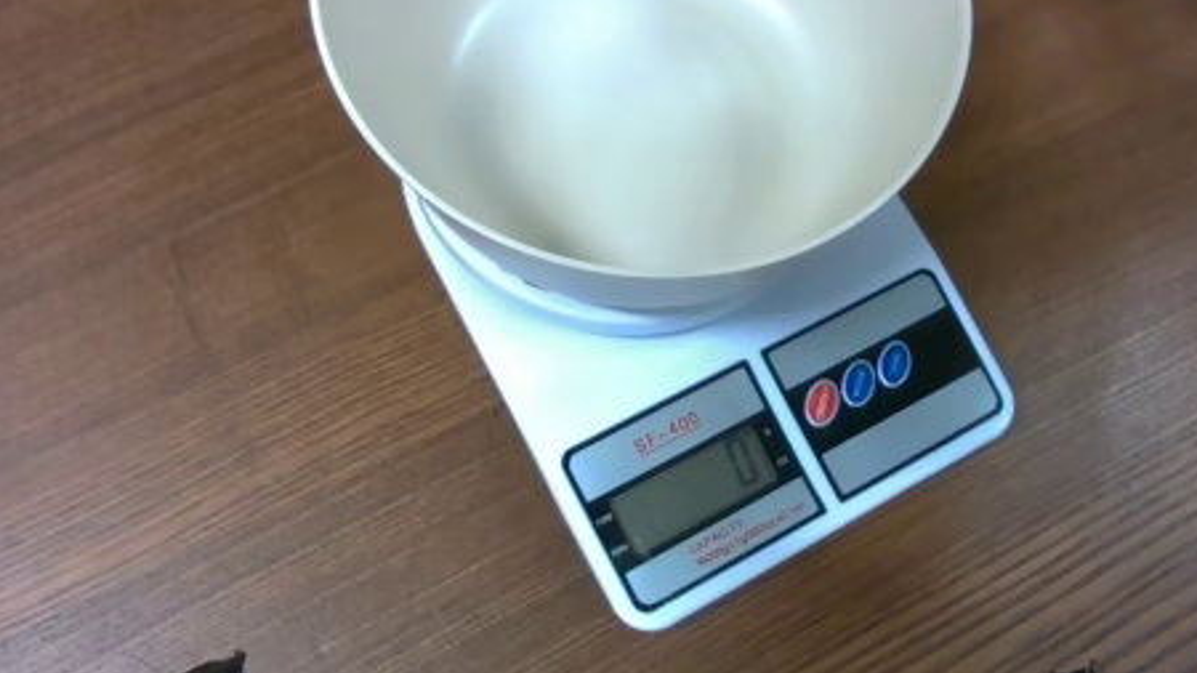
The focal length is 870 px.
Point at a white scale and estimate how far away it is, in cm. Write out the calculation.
Pixel: (738, 421)
Edge pixels: (518, 420), (907, 212)
Apparent span = sqrt((907 - 518)^2 + (420 - 212)^2) = 441 px
Physical span: about 14.9 cm
Depth = focal length * physical span / apparent span = 870 * 14.9 / 441 = 29.4 cm
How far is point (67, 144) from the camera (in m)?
0.298
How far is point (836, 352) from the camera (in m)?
0.283
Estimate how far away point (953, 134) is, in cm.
33.3
